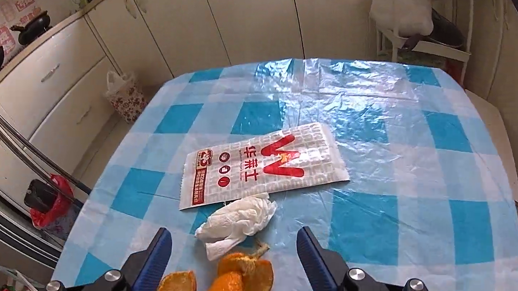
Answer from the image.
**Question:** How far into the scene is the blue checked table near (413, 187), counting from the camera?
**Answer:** 13.3 centimeters

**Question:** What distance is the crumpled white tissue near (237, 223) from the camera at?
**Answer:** 14.8 centimeters

